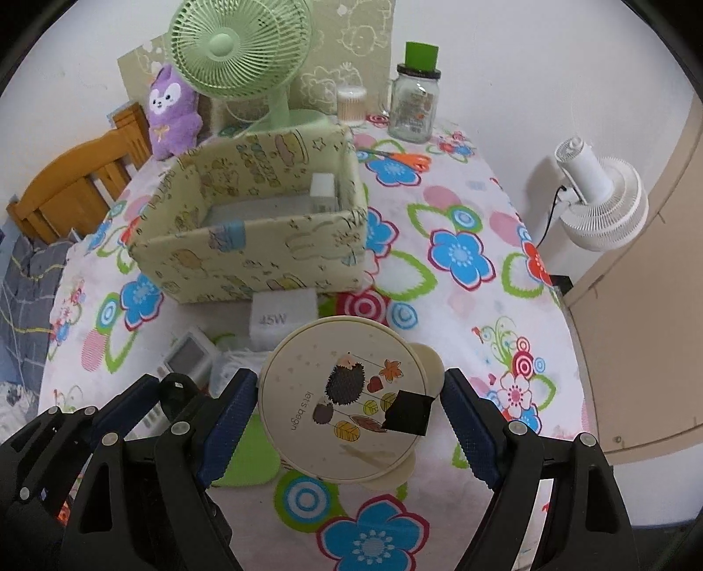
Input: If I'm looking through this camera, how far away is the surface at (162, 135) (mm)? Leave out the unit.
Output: 361
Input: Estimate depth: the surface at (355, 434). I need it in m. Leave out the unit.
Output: 0.101
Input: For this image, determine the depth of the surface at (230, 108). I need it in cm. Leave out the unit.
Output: 43.0
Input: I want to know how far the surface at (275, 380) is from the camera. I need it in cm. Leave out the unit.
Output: 10.8
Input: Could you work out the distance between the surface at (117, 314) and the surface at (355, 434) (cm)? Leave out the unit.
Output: 31.9
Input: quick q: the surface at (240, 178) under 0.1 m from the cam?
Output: no
